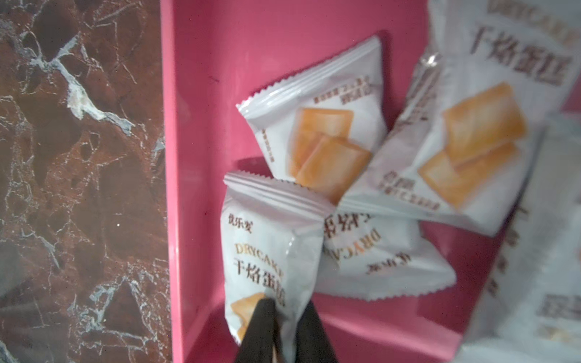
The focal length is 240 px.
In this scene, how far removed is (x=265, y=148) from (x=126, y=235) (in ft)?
0.43

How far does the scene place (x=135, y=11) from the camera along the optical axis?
14.2cm

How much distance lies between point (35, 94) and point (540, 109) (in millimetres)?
291

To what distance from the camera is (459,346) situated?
0.08 meters

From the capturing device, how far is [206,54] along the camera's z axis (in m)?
0.10

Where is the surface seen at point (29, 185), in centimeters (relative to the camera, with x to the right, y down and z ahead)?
(-21.7, 0.3, 19.6)

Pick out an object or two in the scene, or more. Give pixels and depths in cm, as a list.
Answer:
- white packet (268, 244): 8.6 cm
- open drawer (197, 108): 9.9 cm

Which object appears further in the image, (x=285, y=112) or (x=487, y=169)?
(x=285, y=112)

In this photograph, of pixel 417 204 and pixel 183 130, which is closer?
pixel 417 204

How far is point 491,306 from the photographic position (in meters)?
0.08

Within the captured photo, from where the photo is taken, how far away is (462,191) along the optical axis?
0.07 meters

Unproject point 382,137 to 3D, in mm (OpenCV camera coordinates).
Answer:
(31, -14, 84)

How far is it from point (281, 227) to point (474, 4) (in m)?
0.08

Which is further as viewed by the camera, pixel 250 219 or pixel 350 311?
pixel 350 311

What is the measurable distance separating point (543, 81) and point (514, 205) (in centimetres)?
3.3

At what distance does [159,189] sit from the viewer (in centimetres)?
15.1

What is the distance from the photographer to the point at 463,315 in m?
0.10

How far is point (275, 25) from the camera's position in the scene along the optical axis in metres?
0.10
